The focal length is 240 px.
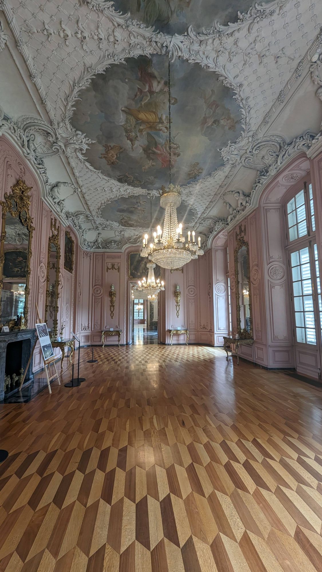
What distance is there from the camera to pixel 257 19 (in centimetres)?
305

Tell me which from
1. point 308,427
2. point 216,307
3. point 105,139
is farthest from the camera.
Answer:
point 216,307

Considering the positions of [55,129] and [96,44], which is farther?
[55,129]

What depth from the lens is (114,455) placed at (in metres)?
2.37

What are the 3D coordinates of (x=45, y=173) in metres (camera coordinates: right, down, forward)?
(-2.76, -2.70, 5.74)

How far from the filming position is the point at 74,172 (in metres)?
6.17

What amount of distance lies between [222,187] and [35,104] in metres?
5.02

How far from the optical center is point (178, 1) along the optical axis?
2871 millimetres

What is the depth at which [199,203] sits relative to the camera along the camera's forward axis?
321 inches

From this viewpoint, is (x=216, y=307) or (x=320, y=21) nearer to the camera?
(x=320, y=21)

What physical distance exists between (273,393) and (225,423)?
1.61 m

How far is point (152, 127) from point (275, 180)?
3.11 meters

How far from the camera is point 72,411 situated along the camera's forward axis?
137 inches

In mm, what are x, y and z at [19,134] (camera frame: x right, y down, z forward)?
(-2610, -2798, 4422)

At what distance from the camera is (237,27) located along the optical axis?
10.3 ft

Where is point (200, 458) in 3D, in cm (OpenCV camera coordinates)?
(38, 166, 231)

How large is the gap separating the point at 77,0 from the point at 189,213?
6.60 metres

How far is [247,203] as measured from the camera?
685cm

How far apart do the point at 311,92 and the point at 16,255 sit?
19.0 ft

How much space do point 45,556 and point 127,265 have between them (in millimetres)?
10570

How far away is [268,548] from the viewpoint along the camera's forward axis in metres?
1.42

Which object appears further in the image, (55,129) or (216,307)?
(216,307)

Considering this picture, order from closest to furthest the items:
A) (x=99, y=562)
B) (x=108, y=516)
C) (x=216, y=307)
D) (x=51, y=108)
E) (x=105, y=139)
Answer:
(x=99, y=562), (x=108, y=516), (x=51, y=108), (x=105, y=139), (x=216, y=307)
